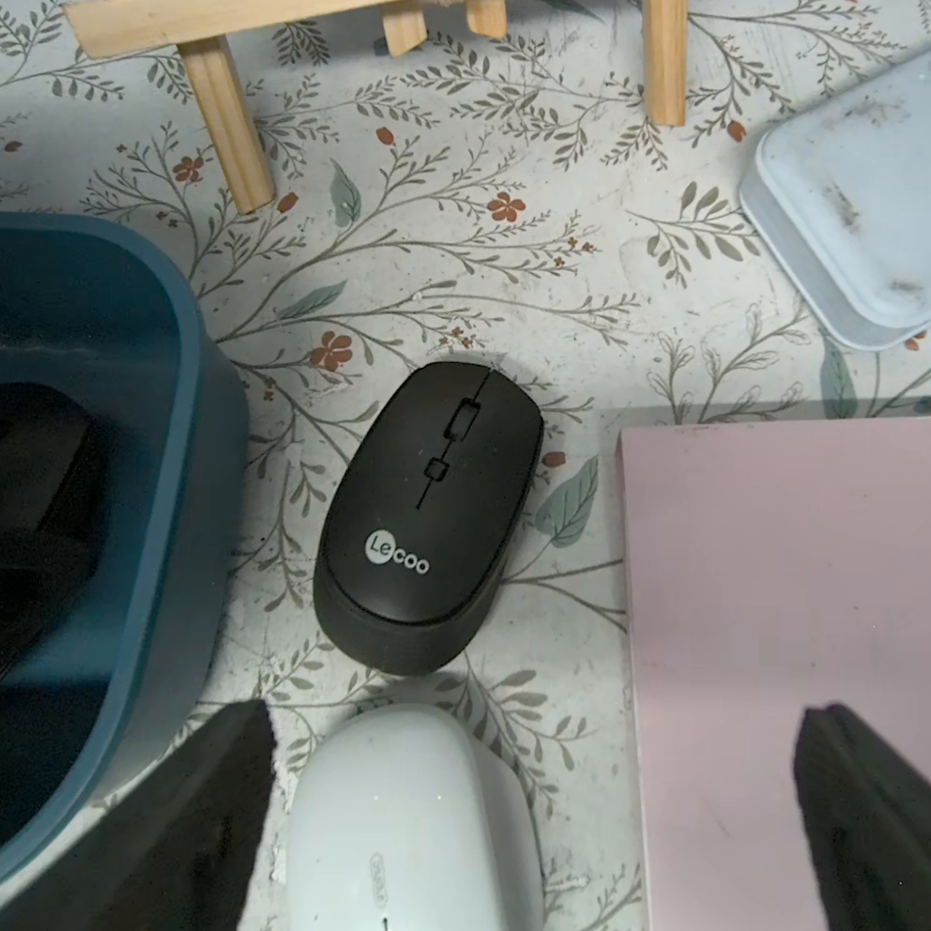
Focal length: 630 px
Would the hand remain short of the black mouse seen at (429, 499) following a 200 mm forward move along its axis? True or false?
false
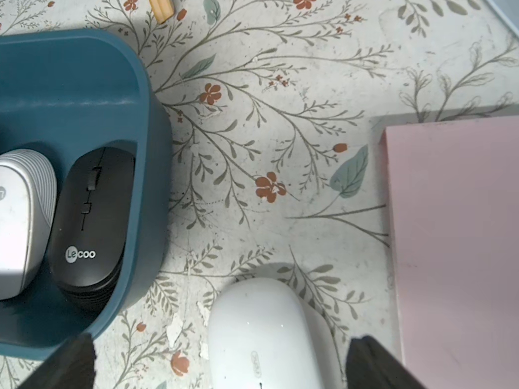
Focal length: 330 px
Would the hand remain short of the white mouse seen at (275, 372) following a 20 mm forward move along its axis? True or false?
true
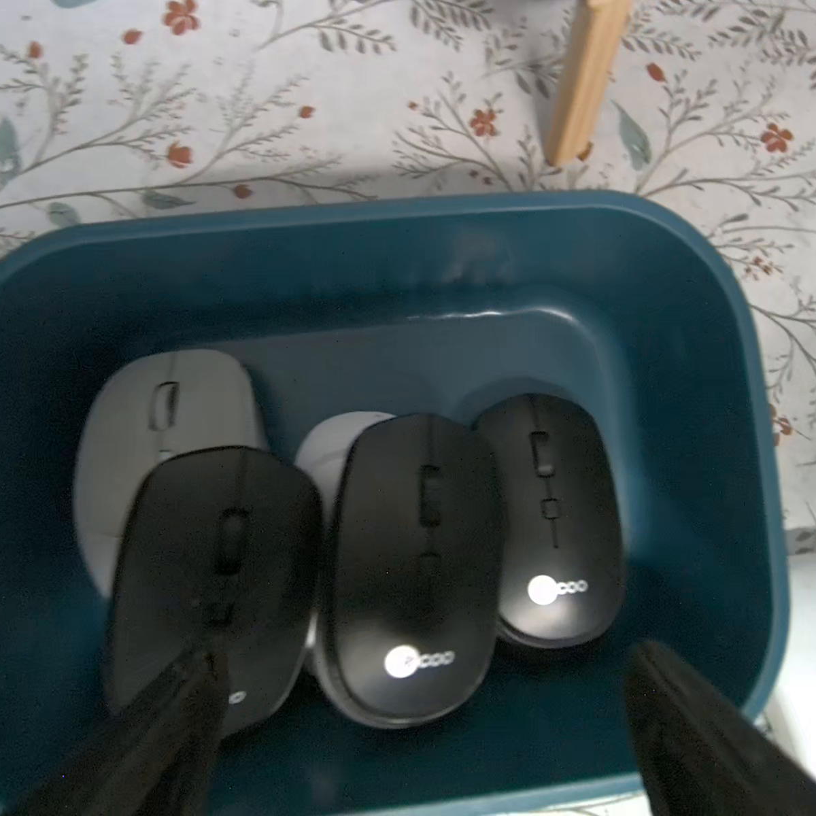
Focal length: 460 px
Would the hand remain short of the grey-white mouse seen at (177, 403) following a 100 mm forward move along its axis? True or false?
false
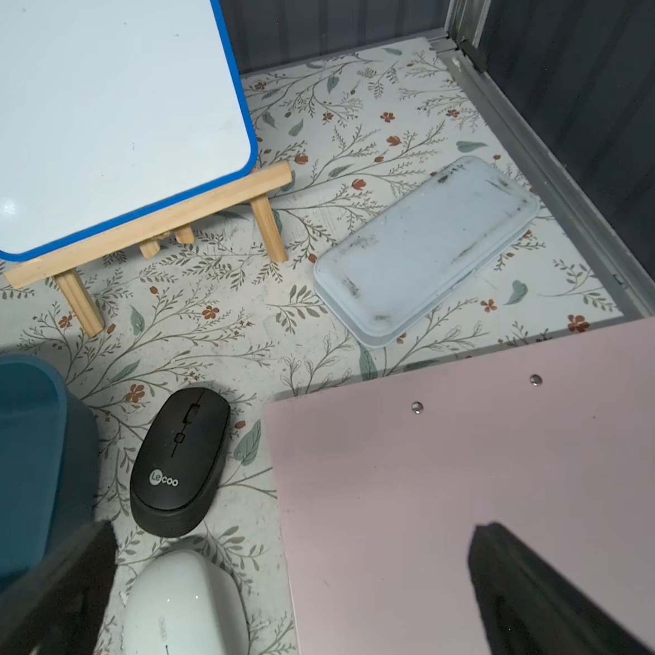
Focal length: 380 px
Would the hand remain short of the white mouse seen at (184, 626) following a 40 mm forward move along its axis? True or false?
true
